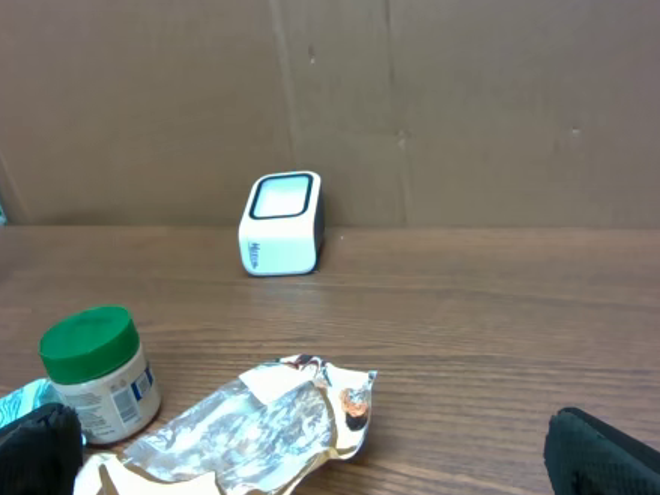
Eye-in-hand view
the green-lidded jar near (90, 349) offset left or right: 15cm to the left
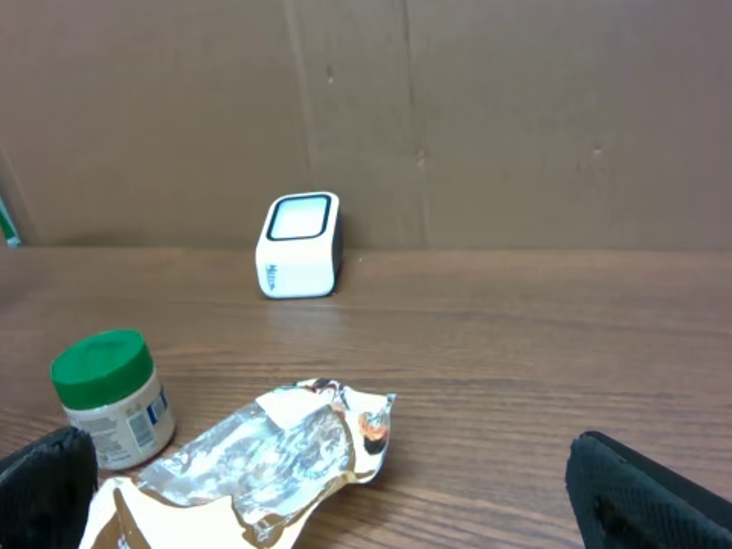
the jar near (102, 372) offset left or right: 16cm to the left
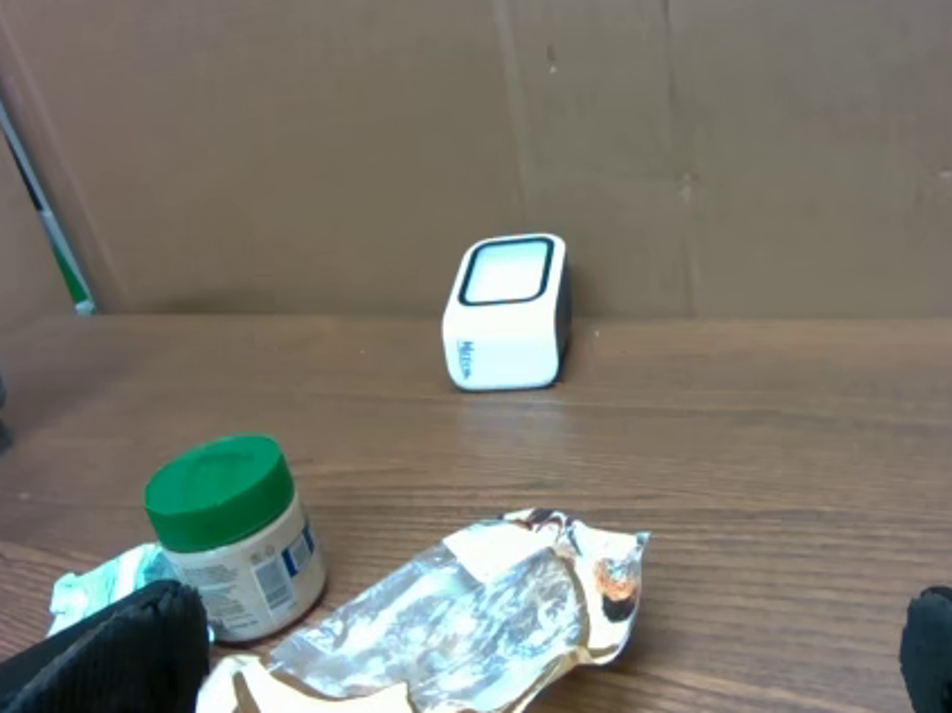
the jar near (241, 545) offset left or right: 15cm to the left
